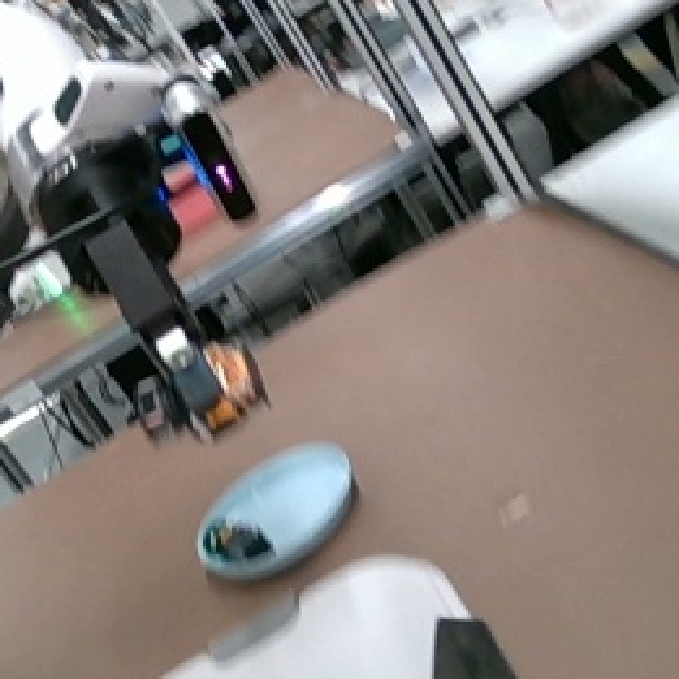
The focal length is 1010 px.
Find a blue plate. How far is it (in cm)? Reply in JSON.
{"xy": [284, 508], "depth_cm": 103.6}
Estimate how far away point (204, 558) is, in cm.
103.9
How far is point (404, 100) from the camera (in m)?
2.135
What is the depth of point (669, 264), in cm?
105.4
